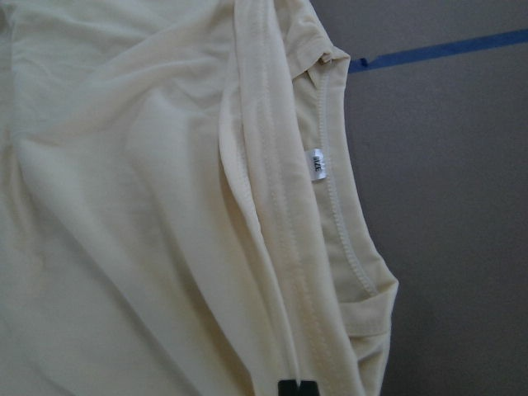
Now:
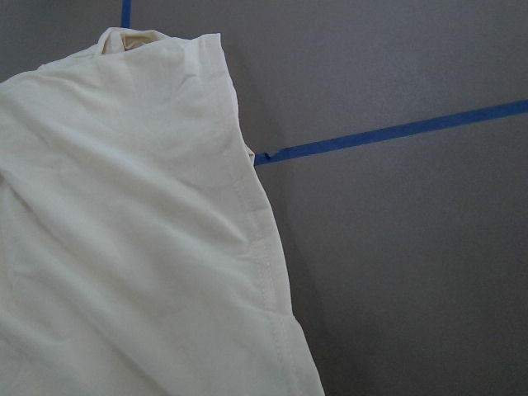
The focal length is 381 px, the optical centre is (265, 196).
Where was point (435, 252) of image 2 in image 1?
out of view
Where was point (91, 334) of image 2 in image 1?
[161, 249]
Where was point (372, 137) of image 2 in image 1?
[490, 43]
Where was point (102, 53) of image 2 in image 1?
out of view
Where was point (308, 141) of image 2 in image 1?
[411, 48]
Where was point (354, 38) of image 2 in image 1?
out of view
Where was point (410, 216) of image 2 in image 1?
out of view
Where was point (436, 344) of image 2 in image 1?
out of view
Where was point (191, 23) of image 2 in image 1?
out of view
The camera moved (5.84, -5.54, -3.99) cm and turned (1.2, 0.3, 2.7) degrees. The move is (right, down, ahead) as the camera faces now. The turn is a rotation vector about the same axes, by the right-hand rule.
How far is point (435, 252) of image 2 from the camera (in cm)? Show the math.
Same point in image 1: out of view, so can't triangulate
Depth by eye ≈ 24.6 cm
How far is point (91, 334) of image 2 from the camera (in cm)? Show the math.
Same point in image 1: (161, 249)
Lens distortion: small
With the camera's turn undone = (161, 249) rotated by (-1.2, -0.3, -2.7) degrees = (161, 262)
Parallax in y = 262 - 334 = -72 px
Pixels from centre = 262 - 196 = 66 px
Depth = (focal length * move down - pixels from centre * move ahead) / parallax = (381 * (-5.54) - 66 * (-3.99)) / (-72) = (-2110.74 - (-263.34)) / (-72) = -1847.4 / (-72) = 25.7 cm
